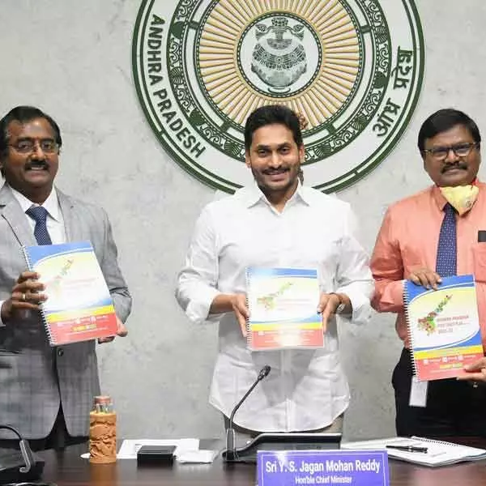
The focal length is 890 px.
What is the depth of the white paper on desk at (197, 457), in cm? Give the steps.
Opposite edges: (176, 456), (216, 456)
Physical size across the view: about 10.5 cm
Apparent size = 216 - 176 = 40 px
Distance = focal length * physical size / apparent size = 890 * 10.5 / 40 = 233.6 cm
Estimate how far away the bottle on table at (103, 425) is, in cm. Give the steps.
Opposite edges: (103, 395), (103, 464)
Physical size across the view: about 17.7 cm
Apparent size = 464 - 395 = 69 px
Distance = focal length * physical size / apparent size = 890 * 17.7 / 69 = 228.3 cm
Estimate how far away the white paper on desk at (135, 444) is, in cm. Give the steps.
Opposite edges: (118, 448), (199, 448)
Physical size across the view: about 22.5 cm
Apparent size = 199 - 118 = 81 px
Distance = focal length * physical size / apparent size = 890 * 22.5 / 81 = 247.2 cm
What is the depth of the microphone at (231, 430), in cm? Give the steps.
Opposite edges: (264, 366), (231, 462)
Physical size across the view: about 26.8 cm
Apparent size = sqrt((264 - 231)^2 + (462 - 366)^2) = 102 px
Distance = focal length * physical size / apparent size = 890 * 26.8 / 102 = 233.8 cm
